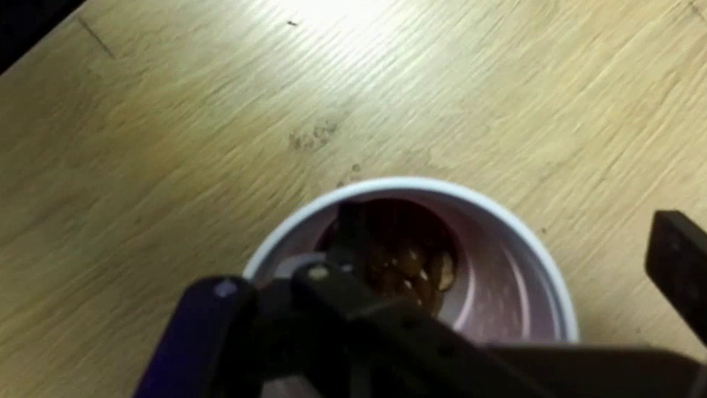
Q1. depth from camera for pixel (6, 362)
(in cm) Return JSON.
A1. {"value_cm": 27.0}

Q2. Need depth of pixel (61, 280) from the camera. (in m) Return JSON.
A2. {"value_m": 0.267}

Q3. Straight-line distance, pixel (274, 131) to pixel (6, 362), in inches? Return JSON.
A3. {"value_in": 6.6}

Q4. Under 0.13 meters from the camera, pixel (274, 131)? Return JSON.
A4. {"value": false}

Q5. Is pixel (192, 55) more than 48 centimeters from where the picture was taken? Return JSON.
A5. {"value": false}

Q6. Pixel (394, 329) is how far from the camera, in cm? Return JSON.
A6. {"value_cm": 9.1}

